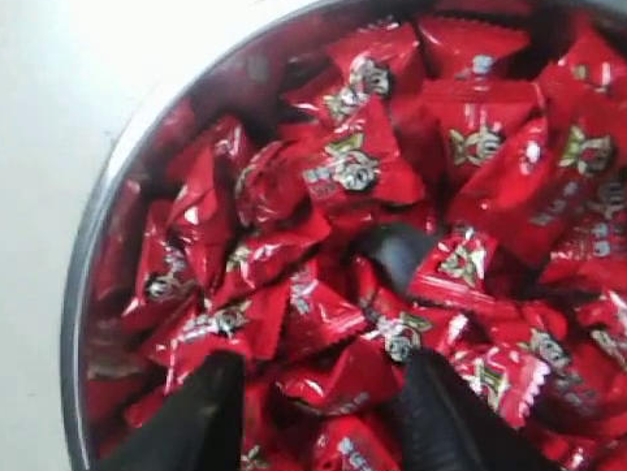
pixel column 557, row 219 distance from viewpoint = 158 mm.
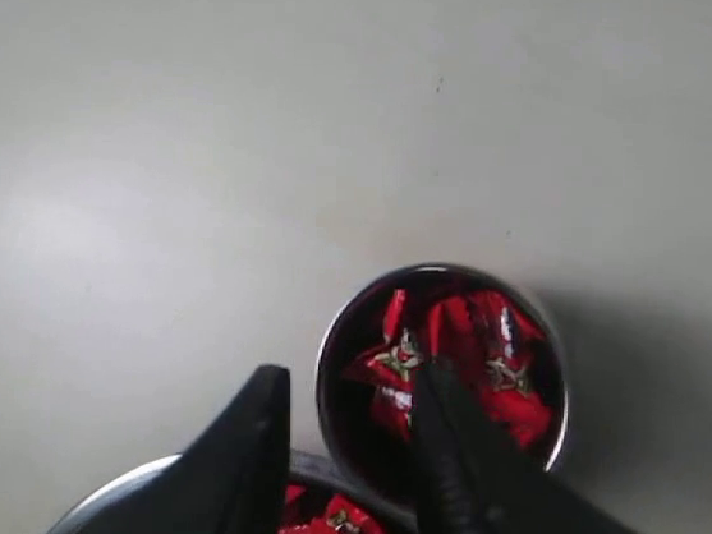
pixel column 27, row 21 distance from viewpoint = 322 mm.
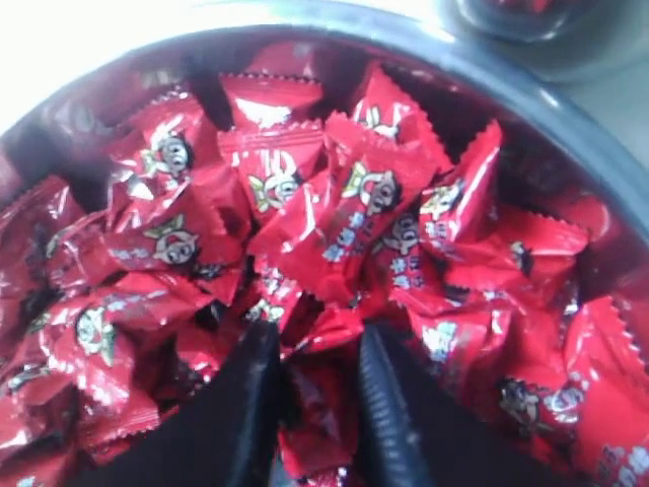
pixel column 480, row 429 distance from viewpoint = 73 mm.
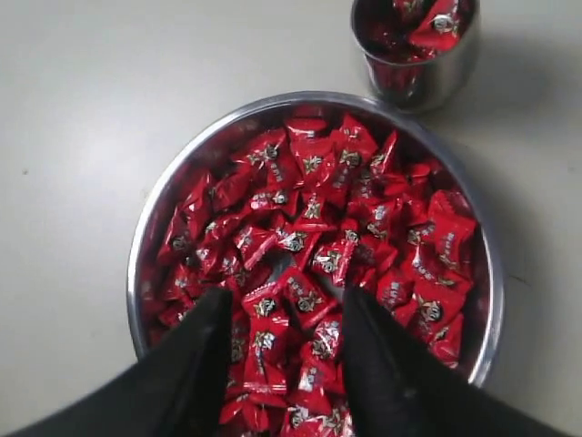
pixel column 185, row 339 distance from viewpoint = 88 mm.
